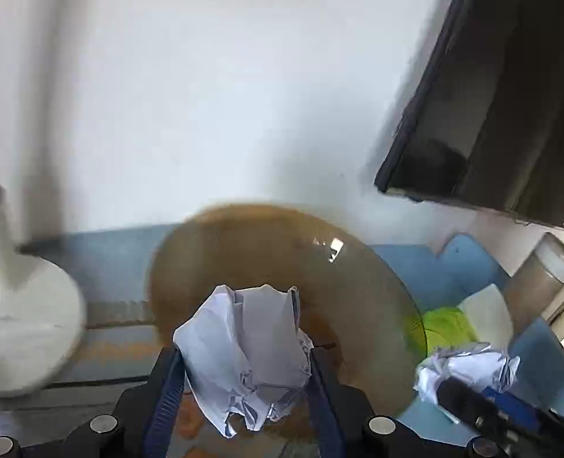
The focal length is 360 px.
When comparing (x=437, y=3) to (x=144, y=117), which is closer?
(x=144, y=117)

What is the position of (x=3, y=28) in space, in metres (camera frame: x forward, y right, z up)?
(0.187, -0.214, 0.172)

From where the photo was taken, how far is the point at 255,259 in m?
0.392

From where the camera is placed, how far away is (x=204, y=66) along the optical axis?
0.968 ft

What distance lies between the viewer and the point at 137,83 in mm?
278

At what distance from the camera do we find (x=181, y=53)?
0.278m

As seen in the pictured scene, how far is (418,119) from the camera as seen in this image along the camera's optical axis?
0.992ft

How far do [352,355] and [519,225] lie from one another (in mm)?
690

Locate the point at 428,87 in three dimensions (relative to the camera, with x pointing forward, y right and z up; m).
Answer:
(0.286, 0.134, 0.129)

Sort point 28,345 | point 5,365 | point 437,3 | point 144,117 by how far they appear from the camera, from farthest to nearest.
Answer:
point 437,3 > point 144,117 > point 28,345 > point 5,365

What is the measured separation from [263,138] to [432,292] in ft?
1.178

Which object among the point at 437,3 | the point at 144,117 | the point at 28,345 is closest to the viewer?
the point at 28,345

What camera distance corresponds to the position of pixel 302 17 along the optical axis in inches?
11.72

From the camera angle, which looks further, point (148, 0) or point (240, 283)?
point (240, 283)

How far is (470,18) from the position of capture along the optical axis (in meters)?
0.245

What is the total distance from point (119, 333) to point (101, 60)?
24.5 cm

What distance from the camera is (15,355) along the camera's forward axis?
0.709 ft

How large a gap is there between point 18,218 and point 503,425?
44.5cm

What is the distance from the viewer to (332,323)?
386mm

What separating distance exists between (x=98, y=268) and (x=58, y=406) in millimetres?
157

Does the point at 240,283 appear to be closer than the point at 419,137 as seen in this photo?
No

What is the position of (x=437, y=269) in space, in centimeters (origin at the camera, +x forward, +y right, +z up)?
(59.5, 28.0, -6.6)

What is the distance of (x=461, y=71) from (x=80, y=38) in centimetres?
33.3
